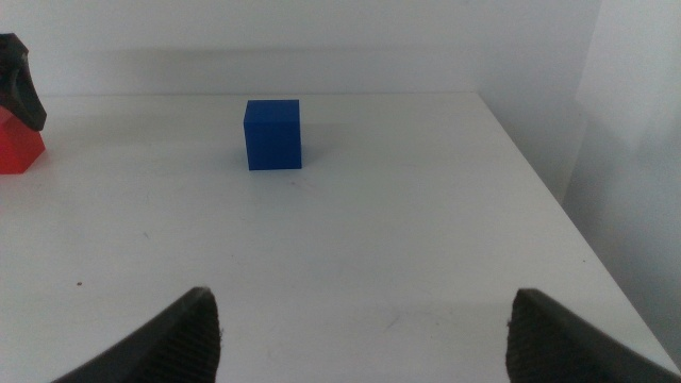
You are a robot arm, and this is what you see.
Does pixel (x=629, y=85) appear closer to the camera than the blue cube at (x=275, y=134) in this picture?
a: No
b: Yes
Answer: a
Between pixel (x=78, y=327) and pixel (x=82, y=142), how much farther out is the latter?
a: 9.3 cm
b: 21.6 cm
c: 6.1 cm
d: 14.2 cm
Answer: b
Looking at this photo, would you say pixel (x=649, y=310) is nearer to the camera than pixel (x=368, y=187)?
a: No
b: Yes
Answer: a
Camera distance of pixel (x=52, y=131)?
a: 54.3 cm
b: 89.8 cm
Answer: a
Depth reading at pixel (x=263, y=143)?
a: 45.3 cm
b: 85.3 cm
Answer: a
Find the real distance, not the image one, between the blue cube at (x=275, y=134) and pixel (x=263, y=143). Report lengths in cm.
Answer: 1.4 cm
